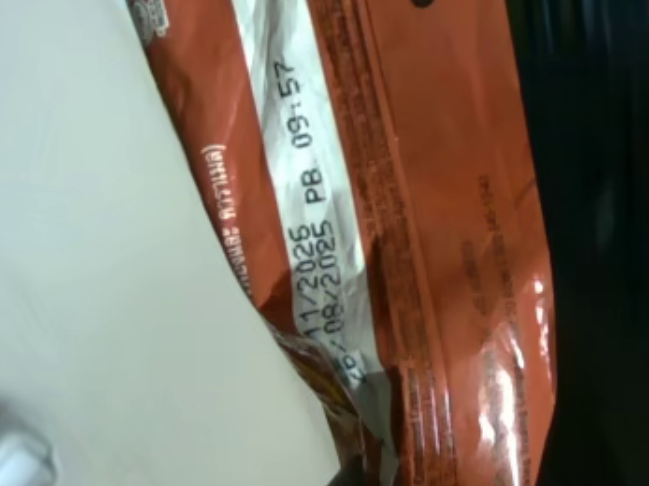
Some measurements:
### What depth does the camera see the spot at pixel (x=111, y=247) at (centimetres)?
57.4 cm.

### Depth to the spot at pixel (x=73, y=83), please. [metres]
0.500 m.

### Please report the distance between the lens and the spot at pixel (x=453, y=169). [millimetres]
73 mm.

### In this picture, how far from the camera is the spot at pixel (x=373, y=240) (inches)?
2.9 in.

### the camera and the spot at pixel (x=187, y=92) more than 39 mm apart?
Yes.

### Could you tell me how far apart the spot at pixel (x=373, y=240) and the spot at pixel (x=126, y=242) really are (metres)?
0.525 m.

